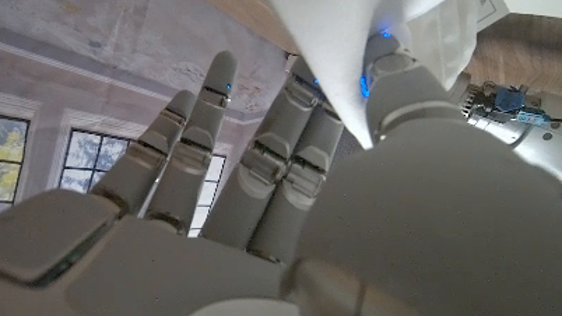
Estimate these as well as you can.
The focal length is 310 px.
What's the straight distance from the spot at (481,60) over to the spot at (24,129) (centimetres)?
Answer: 72.8
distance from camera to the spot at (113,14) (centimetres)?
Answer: 50.9
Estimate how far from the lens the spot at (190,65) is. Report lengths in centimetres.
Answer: 66.1
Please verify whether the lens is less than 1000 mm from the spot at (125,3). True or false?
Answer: true
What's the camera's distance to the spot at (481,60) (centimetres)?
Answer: 53.9
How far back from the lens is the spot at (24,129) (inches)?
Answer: 17.4
